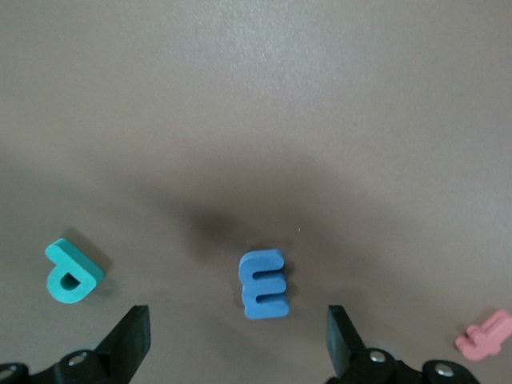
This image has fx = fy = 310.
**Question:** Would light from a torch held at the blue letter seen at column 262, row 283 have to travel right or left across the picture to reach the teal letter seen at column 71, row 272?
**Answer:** left

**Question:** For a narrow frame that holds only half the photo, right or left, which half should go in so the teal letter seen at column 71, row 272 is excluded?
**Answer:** right

